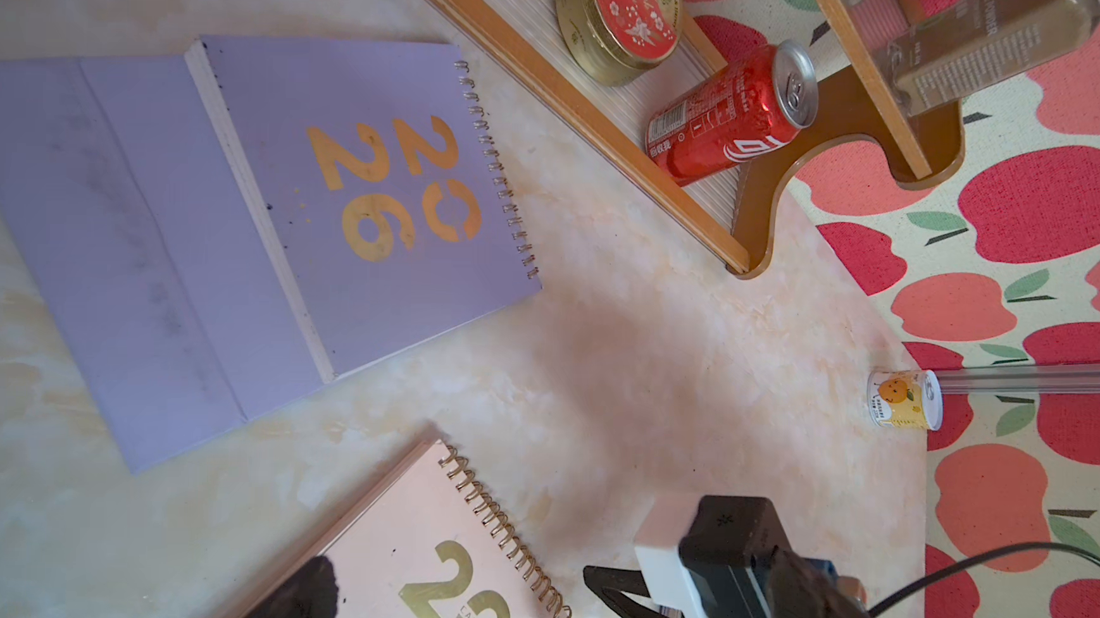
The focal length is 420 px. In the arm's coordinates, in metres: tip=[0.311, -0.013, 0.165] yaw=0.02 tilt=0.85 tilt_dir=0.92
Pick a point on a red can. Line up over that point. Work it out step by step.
Red can: pixel (749, 109)
Going straight down, the gripper lands at: (373, 479)
Gap right in the image ~ 0.202 m
Gap up in the image ~ 0.219 m
Image right, in the arm's axes = (cos(yaw), sin(yaw)) = (cos(0.02), sin(0.02)) = (1.000, 0.020)
Image up, in the arm's axes = (-sin(yaw), cos(yaw)) = (-0.020, 1.000)
Move = gap right * image right + gap up * image up = 0.202 * (1.000, 0.020) + 0.219 * (-0.020, 1.000) = (0.198, 0.223) m
New position = tip + move = (0.311, -0.013) + (0.198, 0.223) = (0.509, 0.210) m
Length of the move = sqrt(0.198**2 + 0.223**2) = 0.298 m
Lined up to begin with (within 0.02 m)? 0.298 >= 0.02, so no
